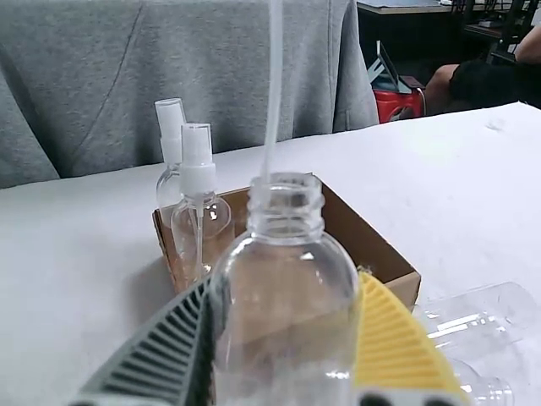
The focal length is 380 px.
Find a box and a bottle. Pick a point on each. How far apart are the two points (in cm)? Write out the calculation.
Box: at (370, 253), depth ≈ 30.4 cm
Bottle: at (284, 287), depth ≈ 9.9 cm
Gap across the image ≈ 7.8 cm
Depth gap = 30.4 - 9.9 = 20.5 cm
Straight-line distance = sqrt(gap across the image^2 + depth gap^2) = sqrt(7.8^2 + 20.5^2) = 21.9 cm
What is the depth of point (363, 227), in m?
0.307
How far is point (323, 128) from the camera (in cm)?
56.9
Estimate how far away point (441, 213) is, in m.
0.396
